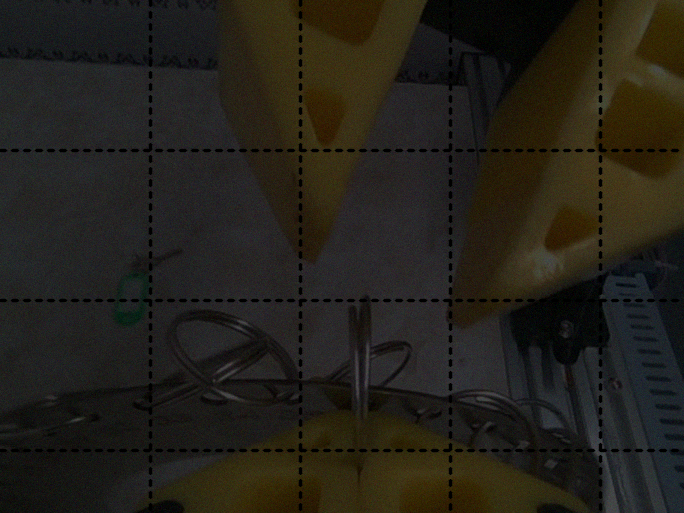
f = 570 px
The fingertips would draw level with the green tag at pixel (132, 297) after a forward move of 31.0 centimeters.
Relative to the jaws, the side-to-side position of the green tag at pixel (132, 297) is 17.7 centimeters left.
